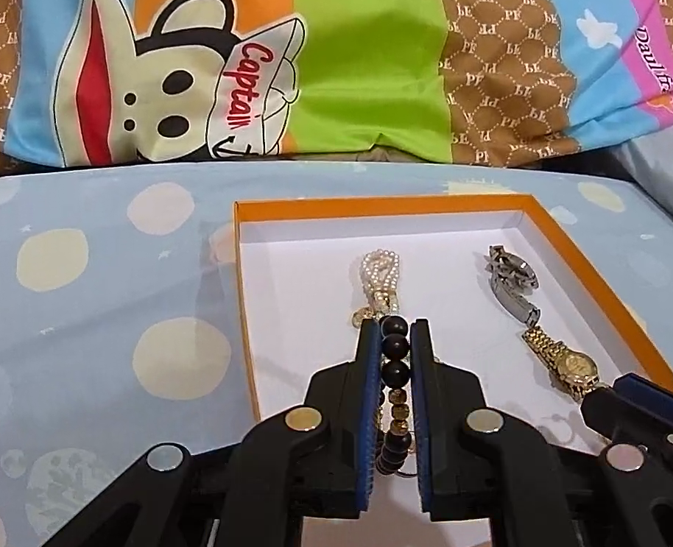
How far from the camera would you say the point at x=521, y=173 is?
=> 38.0 centimetres
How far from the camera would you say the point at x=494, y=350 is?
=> 23.5 centimetres
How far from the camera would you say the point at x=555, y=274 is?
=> 27.8 centimetres
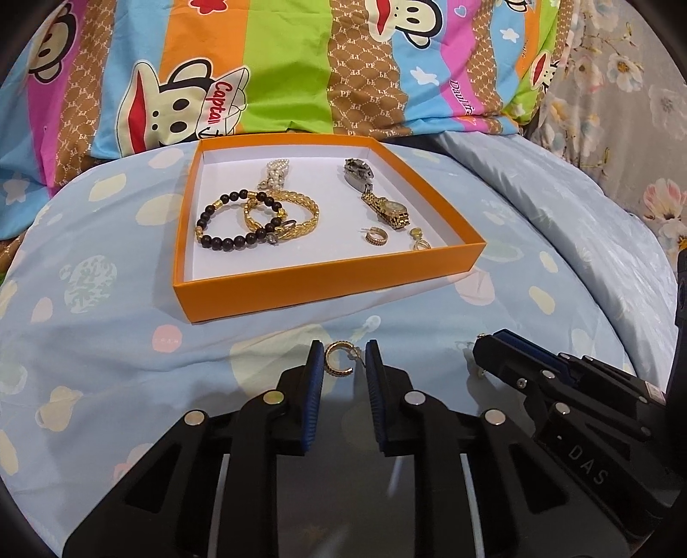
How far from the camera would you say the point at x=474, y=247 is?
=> 17.5 centimetres
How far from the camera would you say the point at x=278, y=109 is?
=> 33.7 centimetres
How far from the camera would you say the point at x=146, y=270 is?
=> 14.0 centimetres
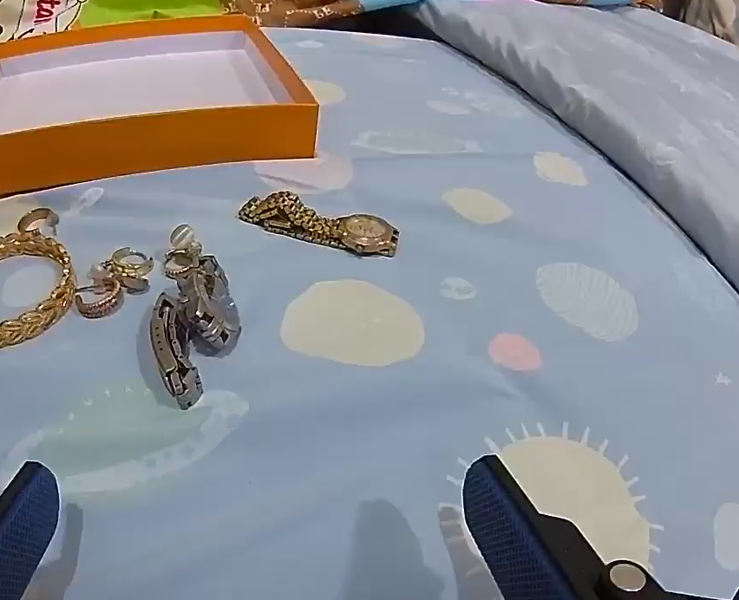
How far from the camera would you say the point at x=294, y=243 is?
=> 21.0 centimetres
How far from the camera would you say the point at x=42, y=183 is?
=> 21.8 centimetres
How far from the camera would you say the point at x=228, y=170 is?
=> 24.4 centimetres
